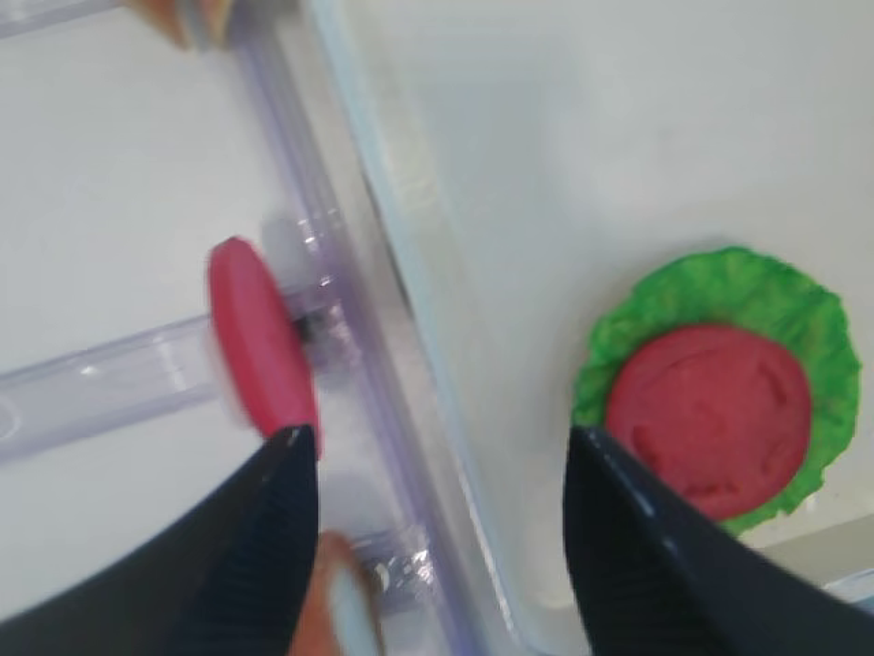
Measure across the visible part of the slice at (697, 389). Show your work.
Actual size ≈ 7.8 cm
Opposite edges: (646, 344), (792, 475)
Size in pixels = sqrt((792 - 646)^2 + (475 - 344)^2) = 196 px
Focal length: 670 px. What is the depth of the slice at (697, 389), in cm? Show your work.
Depth = focal length * actual size / size in pixels = 670 * 7.8 / 196 = 26.7 cm
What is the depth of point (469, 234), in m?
0.27
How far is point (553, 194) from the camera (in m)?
0.27
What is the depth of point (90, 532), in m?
0.28
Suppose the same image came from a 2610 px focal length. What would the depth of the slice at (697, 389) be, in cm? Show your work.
Depth = focal length * actual size / size in pixels = 2610 * 7.8 / 196 = 103.9 cm
